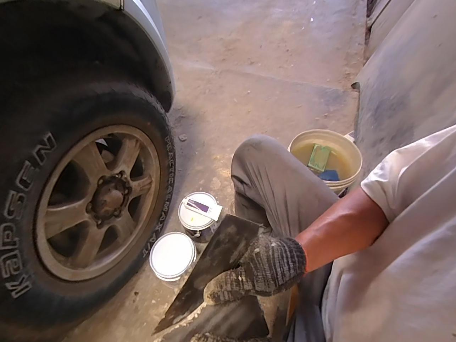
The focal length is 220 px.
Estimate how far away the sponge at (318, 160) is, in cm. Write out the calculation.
Edges: (326, 146), (317, 173)
True size ~ 11.7 cm
Size in pixels = sqrt((326 - 317)**2 + (173 - 146)**2) = 28 px
Depth = focal length * true size / size in pixels = 220 * 11.7 / 28 = 91.9 cm
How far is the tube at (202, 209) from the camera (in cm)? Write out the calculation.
Edges: (183, 199), (220, 214)
True size ~ 14.0 cm
Size in pixels = sqrt((220 - 183)**2 + (214 - 199)**2) = 40 px
Depth = focal length * true size / size in pixels = 220 * 14.0 / 40 = 77.0 cm
